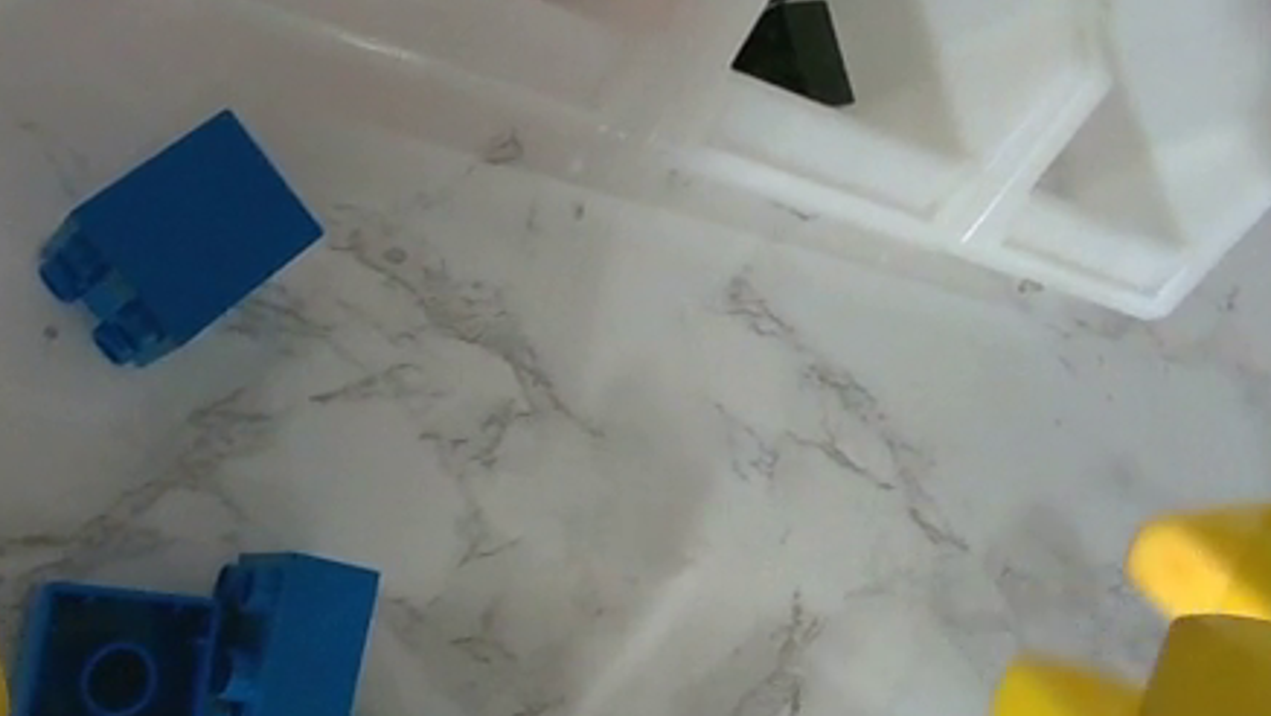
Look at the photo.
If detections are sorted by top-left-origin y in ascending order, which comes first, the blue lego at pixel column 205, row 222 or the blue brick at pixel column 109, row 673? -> The blue lego
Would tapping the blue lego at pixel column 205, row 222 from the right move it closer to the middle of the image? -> No
